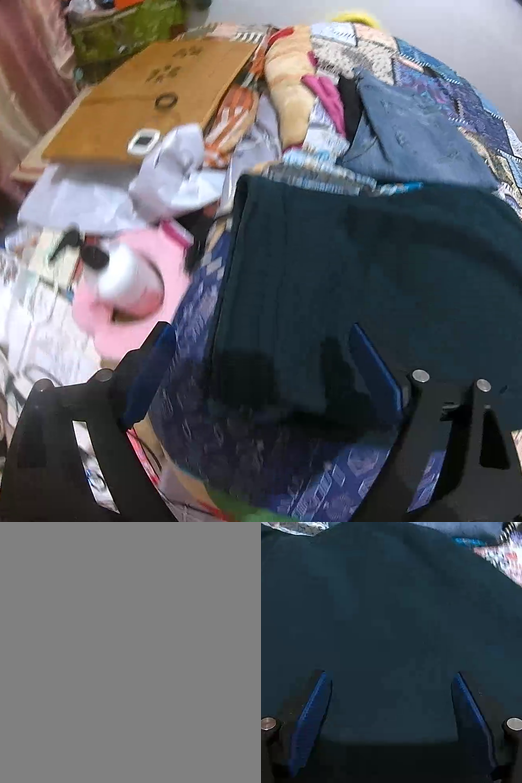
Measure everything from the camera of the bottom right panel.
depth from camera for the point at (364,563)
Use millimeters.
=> 184
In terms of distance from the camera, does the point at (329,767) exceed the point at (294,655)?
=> no
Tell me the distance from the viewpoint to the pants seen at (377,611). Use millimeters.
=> 161
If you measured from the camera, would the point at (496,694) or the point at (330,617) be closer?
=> point at (496,694)
